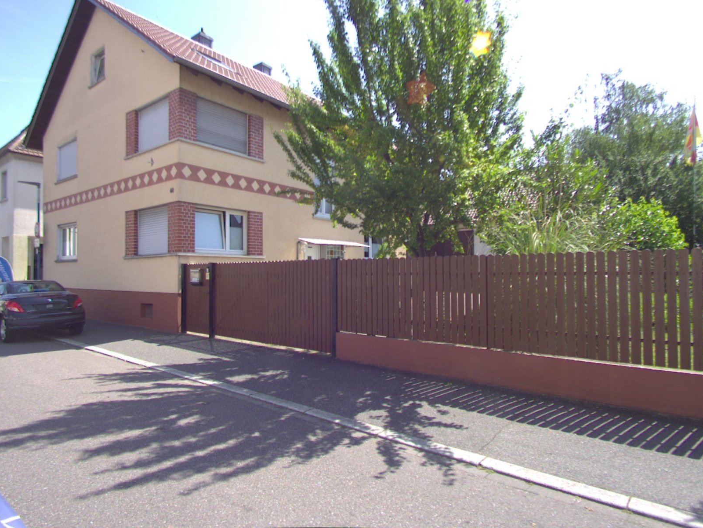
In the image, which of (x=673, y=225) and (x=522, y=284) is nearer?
(x=522, y=284)

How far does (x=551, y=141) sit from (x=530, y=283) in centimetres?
164

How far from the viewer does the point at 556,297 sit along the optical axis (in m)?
5.32

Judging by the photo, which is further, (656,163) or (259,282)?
(656,163)

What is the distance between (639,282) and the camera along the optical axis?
4.89 m

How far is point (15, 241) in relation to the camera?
19.2 meters

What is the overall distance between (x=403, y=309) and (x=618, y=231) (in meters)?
4.56

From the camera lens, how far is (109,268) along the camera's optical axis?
12824mm

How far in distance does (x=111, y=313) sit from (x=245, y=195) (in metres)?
5.32

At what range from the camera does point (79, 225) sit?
14.2 m

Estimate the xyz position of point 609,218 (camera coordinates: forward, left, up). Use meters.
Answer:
(8.26, -4.65, 0.80)

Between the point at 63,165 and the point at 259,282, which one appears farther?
the point at 63,165

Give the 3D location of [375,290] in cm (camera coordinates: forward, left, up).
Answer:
(695, -37, -40)

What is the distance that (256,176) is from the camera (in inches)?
502

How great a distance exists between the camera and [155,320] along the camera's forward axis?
1115cm

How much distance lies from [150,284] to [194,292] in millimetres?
1885

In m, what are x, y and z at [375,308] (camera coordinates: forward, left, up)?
(6.95, -0.38, -0.68)

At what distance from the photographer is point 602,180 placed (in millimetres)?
8885

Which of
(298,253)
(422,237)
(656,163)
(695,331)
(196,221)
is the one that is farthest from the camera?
(656,163)

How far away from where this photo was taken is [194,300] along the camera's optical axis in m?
10.3

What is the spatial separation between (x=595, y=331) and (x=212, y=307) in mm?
7506

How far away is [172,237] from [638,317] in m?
9.58

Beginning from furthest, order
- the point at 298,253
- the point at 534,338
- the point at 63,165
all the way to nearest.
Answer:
the point at 63,165 → the point at 298,253 → the point at 534,338
